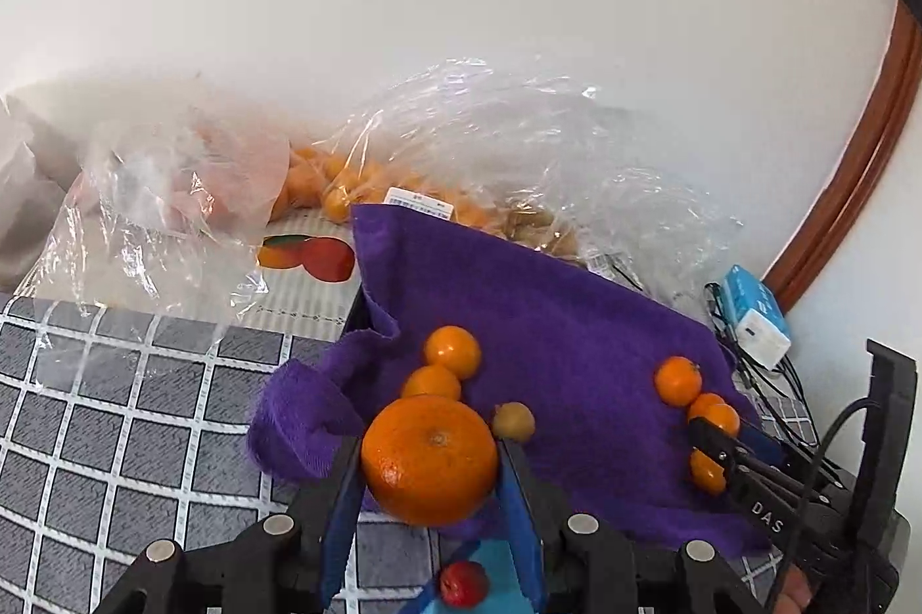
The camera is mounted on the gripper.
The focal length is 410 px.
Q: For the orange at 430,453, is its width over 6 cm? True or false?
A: False
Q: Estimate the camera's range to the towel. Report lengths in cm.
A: 30.3 cm
